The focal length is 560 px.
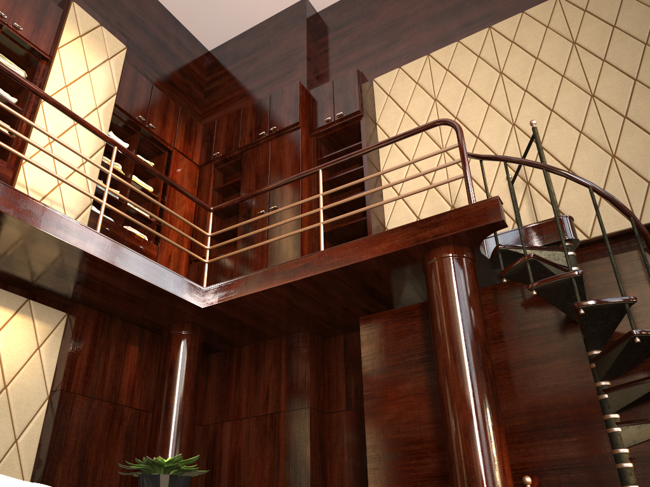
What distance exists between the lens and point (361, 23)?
6.23m

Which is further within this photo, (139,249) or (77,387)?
(139,249)

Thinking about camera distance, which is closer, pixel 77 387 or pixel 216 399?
pixel 77 387

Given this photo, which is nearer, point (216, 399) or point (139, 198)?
point (216, 399)

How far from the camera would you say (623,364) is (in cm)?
283

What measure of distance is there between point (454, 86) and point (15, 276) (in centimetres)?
384

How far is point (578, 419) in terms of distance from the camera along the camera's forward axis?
2934 millimetres

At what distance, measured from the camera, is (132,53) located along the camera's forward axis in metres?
5.92

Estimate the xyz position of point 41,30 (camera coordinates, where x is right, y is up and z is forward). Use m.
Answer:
(-2.28, 1.72, 4.53)

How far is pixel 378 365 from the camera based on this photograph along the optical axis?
12.1ft

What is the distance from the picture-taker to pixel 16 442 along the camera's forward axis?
341 cm

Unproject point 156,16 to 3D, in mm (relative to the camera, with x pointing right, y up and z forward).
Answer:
(-1934, 2604, 6458)

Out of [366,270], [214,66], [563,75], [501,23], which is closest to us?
[366,270]

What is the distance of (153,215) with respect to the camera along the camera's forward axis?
395 centimetres

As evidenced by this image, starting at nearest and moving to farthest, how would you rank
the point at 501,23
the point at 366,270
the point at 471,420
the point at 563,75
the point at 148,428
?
the point at 471,420 < the point at 366,270 < the point at 148,428 < the point at 563,75 < the point at 501,23

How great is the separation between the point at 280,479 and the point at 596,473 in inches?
85.3

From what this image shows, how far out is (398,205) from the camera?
4854mm

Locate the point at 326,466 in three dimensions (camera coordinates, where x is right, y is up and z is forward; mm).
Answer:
(12, -1648, 4158)

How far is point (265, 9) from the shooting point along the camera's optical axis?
6.71 metres

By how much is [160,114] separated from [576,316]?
421cm

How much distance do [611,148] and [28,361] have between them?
13.9 feet

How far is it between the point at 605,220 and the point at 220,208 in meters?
2.83

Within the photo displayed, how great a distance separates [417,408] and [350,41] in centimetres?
426
